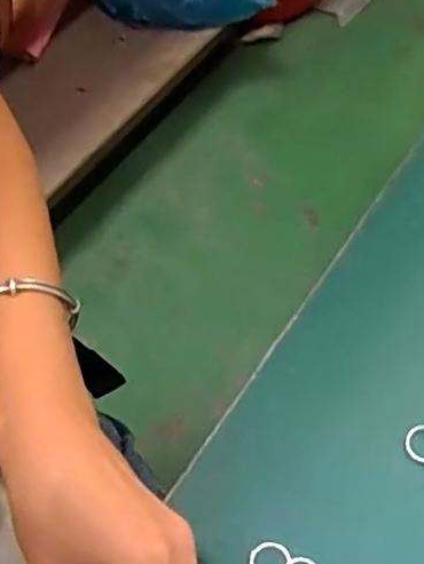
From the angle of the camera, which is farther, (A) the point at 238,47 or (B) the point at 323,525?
(A) the point at 238,47

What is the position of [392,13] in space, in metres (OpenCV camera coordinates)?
(0.379, -0.564, 1.504)

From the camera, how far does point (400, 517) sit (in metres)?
0.35

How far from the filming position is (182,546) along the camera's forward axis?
28.5cm

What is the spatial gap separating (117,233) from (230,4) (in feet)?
1.45

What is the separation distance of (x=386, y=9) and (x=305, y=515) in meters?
1.39

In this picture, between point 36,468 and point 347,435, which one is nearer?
point 36,468

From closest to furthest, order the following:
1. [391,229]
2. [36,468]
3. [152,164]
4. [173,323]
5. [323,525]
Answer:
[36,468], [323,525], [391,229], [173,323], [152,164]

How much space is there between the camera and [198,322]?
1222 millimetres

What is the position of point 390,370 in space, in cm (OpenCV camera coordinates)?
(9.8, 4.9, 39.0)

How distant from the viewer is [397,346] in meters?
0.40

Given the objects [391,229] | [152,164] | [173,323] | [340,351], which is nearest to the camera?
[340,351]

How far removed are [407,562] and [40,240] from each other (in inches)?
9.63

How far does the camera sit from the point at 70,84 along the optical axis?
1.23 metres

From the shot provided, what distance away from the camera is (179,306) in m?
1.24

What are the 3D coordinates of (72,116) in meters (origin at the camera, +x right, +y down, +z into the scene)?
(-0.237, -0.283, 1.215)

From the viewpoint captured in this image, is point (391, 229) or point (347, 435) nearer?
point (347, 435)

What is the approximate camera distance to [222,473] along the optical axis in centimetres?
35.9

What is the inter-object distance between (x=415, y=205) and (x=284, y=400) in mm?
154

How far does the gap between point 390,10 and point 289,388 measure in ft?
4.36

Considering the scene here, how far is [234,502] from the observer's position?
0.35 m

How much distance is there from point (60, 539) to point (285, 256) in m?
1.02

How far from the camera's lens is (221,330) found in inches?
47.58
